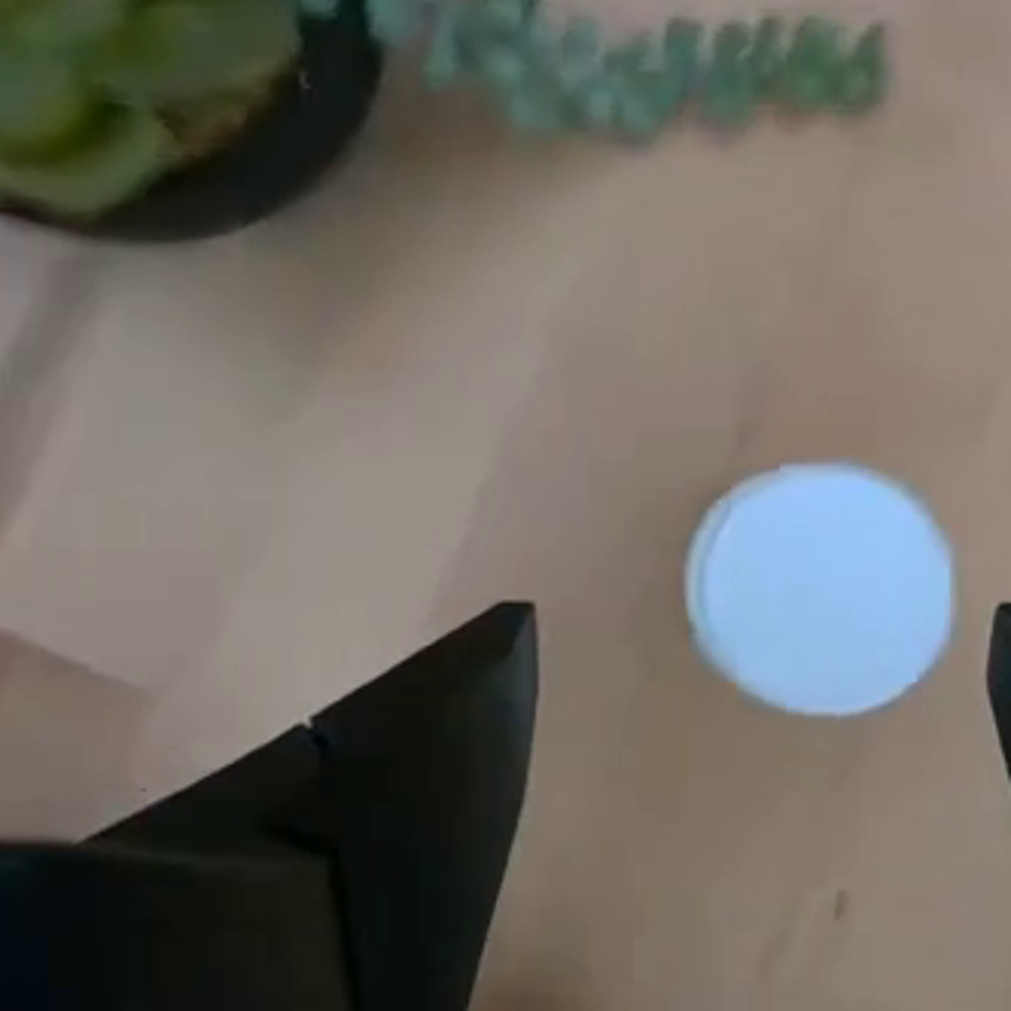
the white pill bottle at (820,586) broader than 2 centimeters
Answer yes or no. yes
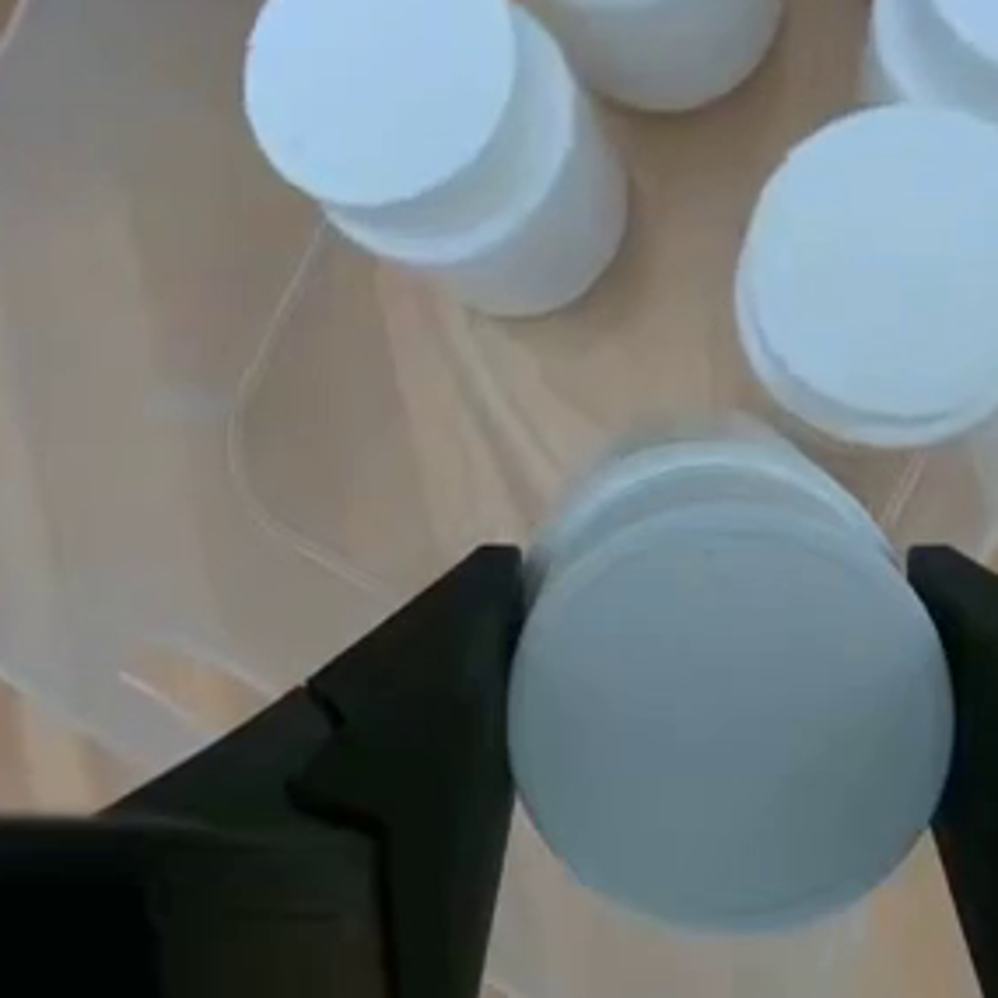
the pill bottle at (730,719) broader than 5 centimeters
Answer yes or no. no
